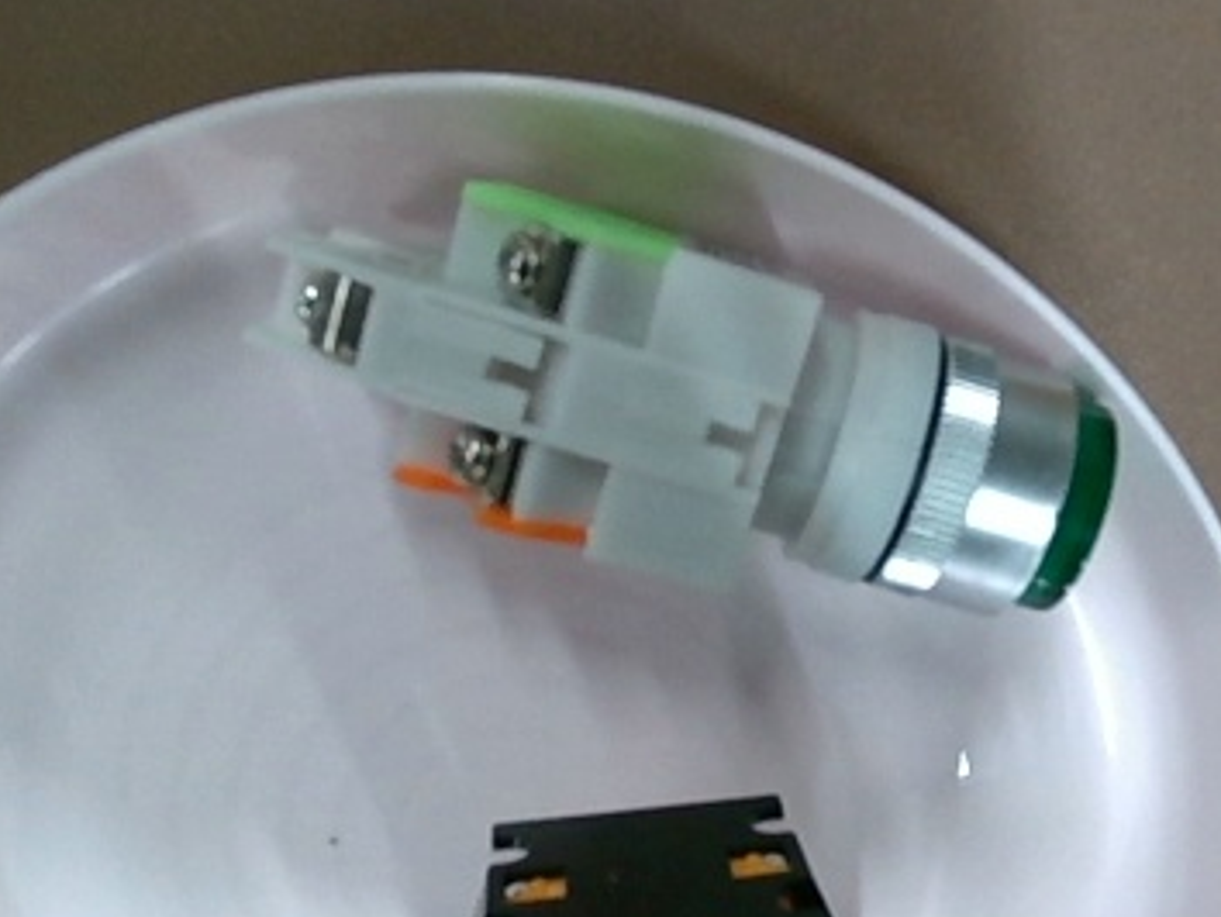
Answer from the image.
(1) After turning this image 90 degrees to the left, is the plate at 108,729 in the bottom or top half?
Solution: bottom
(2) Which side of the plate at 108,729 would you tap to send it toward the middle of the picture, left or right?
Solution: left
